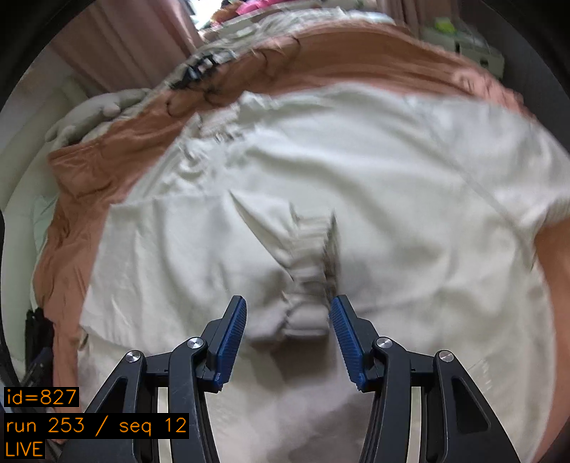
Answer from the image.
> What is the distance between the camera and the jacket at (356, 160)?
The depth is 0.235m.
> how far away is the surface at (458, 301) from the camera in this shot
Depth: 0.133m.
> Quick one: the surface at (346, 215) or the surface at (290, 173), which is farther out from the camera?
The farther one is the surface at (290, 173).
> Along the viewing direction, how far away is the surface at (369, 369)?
Estimated at 0.068m.
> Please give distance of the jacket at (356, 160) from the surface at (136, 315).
Around 0.346m, point to point.
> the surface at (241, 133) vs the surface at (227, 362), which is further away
the surface at (241, 133)
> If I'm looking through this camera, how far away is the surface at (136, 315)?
About 0.238m.
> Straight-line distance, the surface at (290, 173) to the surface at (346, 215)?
Best guess: 0.095m.
